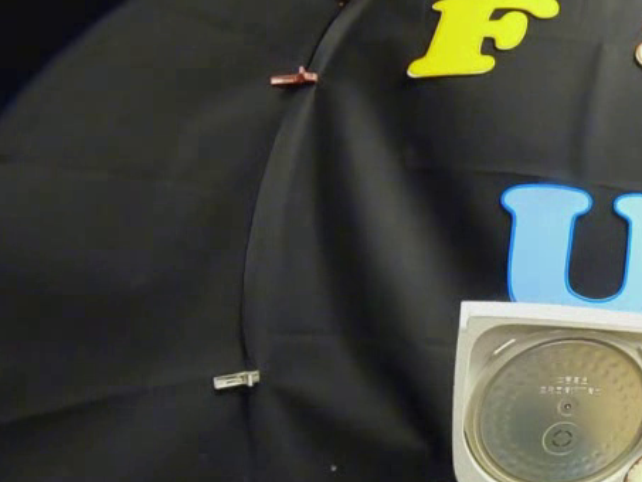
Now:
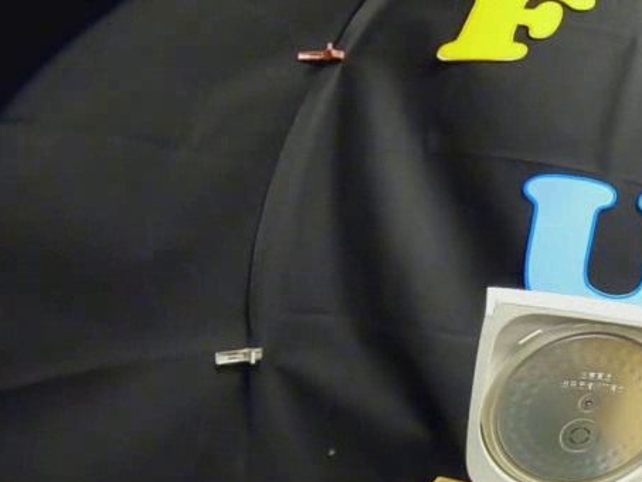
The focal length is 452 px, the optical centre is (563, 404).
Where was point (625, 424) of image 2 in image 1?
[606, 425]
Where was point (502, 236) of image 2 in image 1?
[483, 247]
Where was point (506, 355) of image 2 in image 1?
[483, 365]
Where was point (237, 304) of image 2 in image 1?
[232, 328]
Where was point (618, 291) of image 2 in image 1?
[600, 294]
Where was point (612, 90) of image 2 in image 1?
[581, 96]
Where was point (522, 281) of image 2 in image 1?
[504, 291]
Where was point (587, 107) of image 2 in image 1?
[557, 114]
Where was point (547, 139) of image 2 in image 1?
[521, 149]
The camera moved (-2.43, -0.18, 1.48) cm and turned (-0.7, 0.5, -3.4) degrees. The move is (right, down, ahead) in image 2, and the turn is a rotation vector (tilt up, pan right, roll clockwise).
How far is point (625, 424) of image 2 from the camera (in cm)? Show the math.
Match in image 1: (606, 425)
Lens distortion: small
With the camera's turn undone = (606, 425) rotated by (0.7, -0.5, 3.4) degrees = (601, 422)
Parallax in x = 601 - 625 = -24 px
Pixels from centre = 601 - 563 = 38 px
Depth = (focal length * move right - pixels from centre * move ahead) / parallax = (452 * (-2.43) - 38 * 1.48) / (-24) = (-1098.36 - 56.24) / (-24) = -1154.6 / (-24) = 48.1 cm
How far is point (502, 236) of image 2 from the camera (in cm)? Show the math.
Match in image 1: (483, 247)
Lens distortion: too large to triangulate
Depth ≈ 74.2 cm
